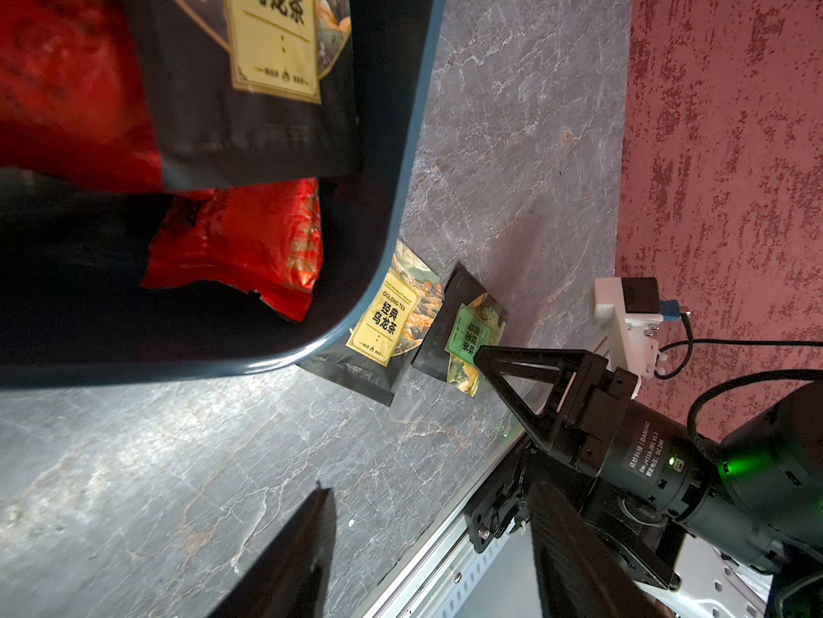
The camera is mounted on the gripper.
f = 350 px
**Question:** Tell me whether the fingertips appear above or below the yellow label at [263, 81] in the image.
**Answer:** below

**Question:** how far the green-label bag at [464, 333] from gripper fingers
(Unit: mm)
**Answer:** 185

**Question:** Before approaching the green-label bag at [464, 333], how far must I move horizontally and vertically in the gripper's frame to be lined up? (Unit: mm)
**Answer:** 25 right, 54 down

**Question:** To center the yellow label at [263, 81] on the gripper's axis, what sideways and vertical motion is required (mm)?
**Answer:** 45 left, 97 up

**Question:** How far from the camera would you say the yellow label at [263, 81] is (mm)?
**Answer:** 92

